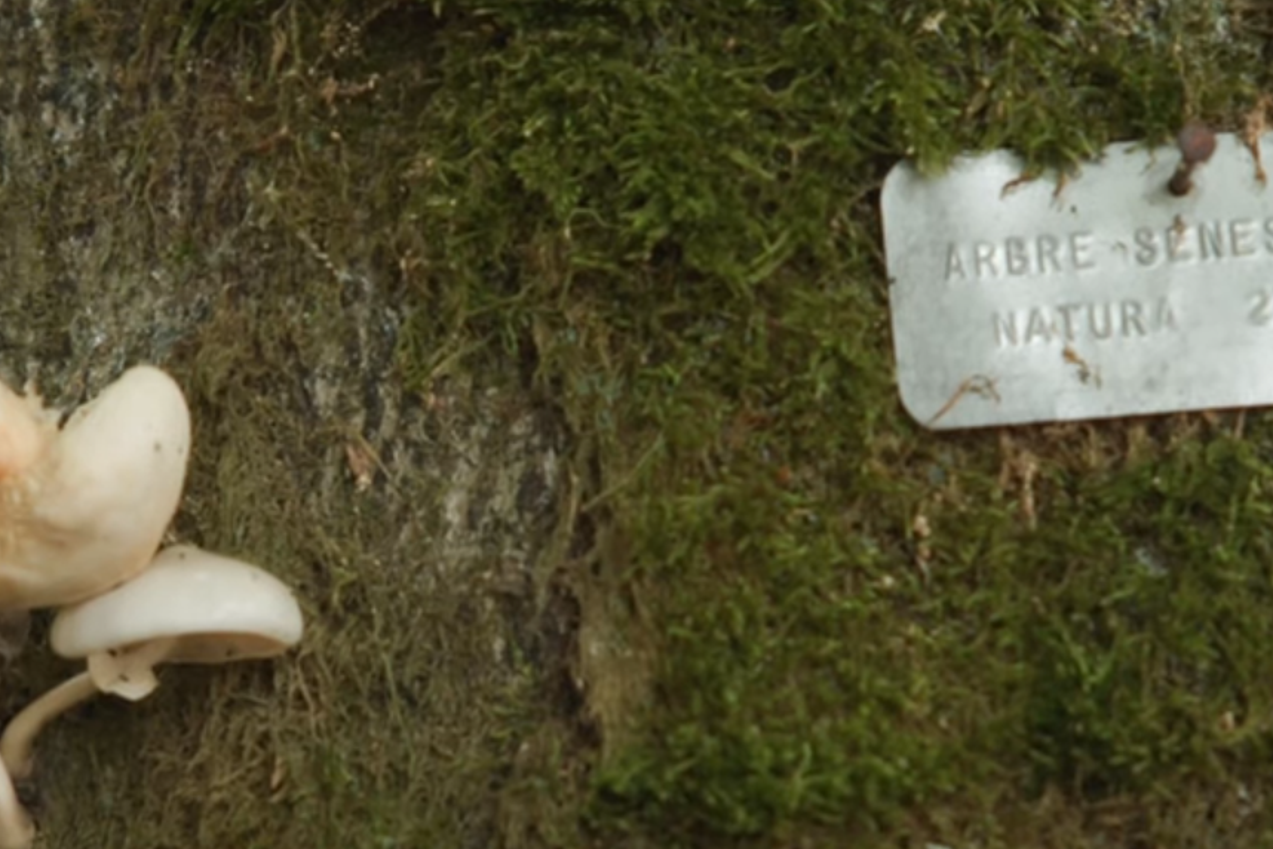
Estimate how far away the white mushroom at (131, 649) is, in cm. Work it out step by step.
Endpoints: (0, 741), (297, 599)
Real size: about 5.1 cm
Size in pixels = sqrt((297 - 0)^2 + (741 - 599)^2) = 329 px
Focal length: about 4060 px
Distance = focal length * real size / size in pixels = 4060 * 5.1 / 329 = 62.9 cm
